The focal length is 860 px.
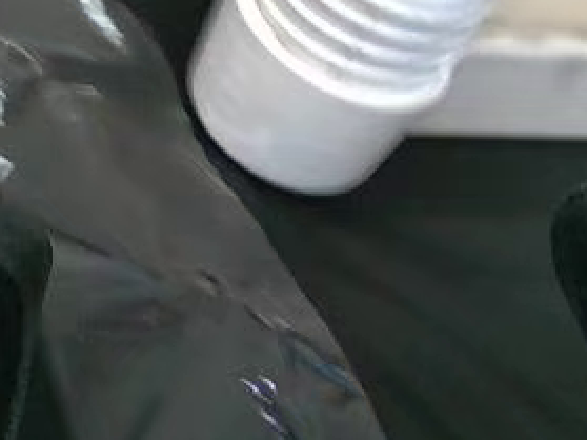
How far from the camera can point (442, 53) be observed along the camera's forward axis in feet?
0.609

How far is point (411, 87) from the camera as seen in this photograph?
19.0cm

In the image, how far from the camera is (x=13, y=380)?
0.090 metres

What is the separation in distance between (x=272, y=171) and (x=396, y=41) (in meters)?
0.050

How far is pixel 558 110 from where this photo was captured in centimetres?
27.3

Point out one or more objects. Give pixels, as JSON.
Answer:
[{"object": "clear plastic bag", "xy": [203, 405]}]

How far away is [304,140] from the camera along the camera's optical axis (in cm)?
19.8

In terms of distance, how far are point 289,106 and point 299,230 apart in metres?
0.038

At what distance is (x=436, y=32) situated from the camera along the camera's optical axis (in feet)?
0.583

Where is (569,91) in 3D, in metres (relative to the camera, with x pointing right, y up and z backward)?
(0.084, 0.039, -0.263)

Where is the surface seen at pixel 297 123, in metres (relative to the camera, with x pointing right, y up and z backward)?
(0.001, 0.022, -0.194)

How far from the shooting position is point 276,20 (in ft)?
0.597

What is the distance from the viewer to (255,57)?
7.40 inches
